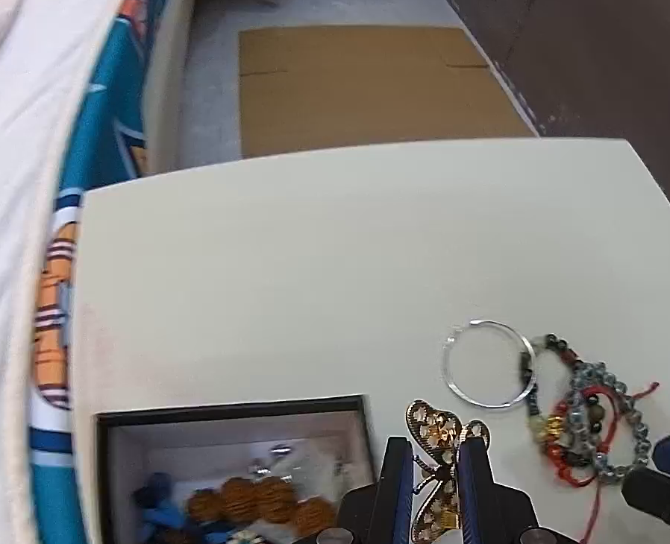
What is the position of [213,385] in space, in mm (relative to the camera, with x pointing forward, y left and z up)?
(218, 62, -54)

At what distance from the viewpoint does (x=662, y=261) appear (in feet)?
0.91

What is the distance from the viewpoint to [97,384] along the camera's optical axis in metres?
0.21

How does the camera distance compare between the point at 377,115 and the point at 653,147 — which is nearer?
the point at 653,147

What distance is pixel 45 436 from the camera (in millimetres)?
200

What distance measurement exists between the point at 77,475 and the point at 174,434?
0.08 m

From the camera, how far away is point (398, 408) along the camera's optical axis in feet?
0.71

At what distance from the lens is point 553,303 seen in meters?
0.25

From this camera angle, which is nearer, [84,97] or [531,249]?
[531,249]

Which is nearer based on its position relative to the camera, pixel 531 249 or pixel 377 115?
pixel 531 249

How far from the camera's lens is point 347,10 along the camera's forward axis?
1288 mm

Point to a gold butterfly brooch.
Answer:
[439,470]

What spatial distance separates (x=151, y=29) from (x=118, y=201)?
504mm

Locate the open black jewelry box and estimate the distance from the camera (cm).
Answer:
(235, 410), 15.9 cm

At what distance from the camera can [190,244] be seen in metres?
0.26

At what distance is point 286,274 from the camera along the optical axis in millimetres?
253

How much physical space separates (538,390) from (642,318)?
0.10 meters

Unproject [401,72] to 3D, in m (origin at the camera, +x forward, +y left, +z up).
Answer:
(1.116, -0.149, 0.525)
